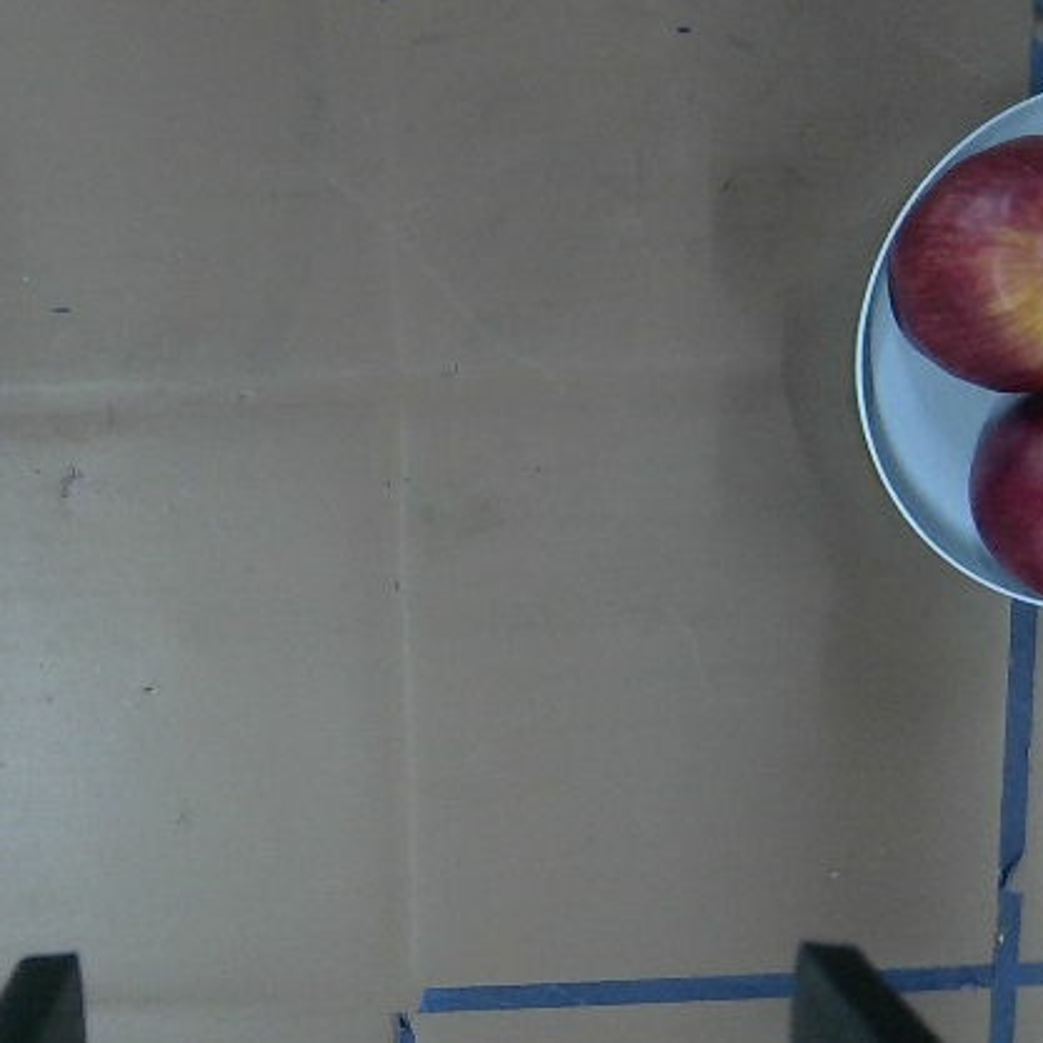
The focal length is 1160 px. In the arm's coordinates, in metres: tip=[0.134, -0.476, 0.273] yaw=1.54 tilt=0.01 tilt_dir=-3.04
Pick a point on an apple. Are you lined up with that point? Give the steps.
Apple: pixel (1016, 258)
Where the gripper would land: (382, 658)
Offset right in the picture ≈ 0.190 m
Offset up in the picture ≈ 0.131 m
Picture right, in the arm's axes = (cos(yaw), sin(yaw)) = (cos(1.54), sin(1.54)) = (0.031, 1.000)
Picture up, in the arm's axes = (-sin(yaw), cos(yaw)) = (-1.000, 0.031)
Move = offset right × picture right + offset up × picture up = 0.190 × (0.031, 1.000) + 0.131 × (-1.000, 0.031) = (-0.125, 0.194) m
Goal = tip + move = (0.134, -0.476) + (-0.125, 0.194) = (0.009, -0.282) m
Distance to move = √((-0.125)² + 0.194²) = 0.231 m
Lined up (within 0.02 m)? 0.231 ≥ 0.02, so no
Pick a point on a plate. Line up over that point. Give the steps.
Plate: pixel (921, 413)
Where the gripper would land: (382, 658)
Offset right in the picture ≈ 0.192 m
Offset up in the picture ≈ 0.087 m
Picture right, in the arm's axes = (cos(yaw), sin(yaw)) = (cos(1.54), sin(1.54)) = (0.031, 1.000)
Picture up, in the arm's axes = (-sin(yaw), cos(yaw)) = (-1.000, 0.031)
Move = offset right × picture right + offset up × picture up = 0.192 × (0.031, 1.000) + 0.087 × (-1.000, 0.031) = (-0.081, 0.195) m
Goal = tip + move = (0.134, -0.476) + (-0.081, 0.195) = (0.053, -0.281) m
Distance to move = √((-0.081)² + 0.195²) = 0.211 m
Lined up before moving (within 0.02 m)? 0.211 ≥ 0.02, so no
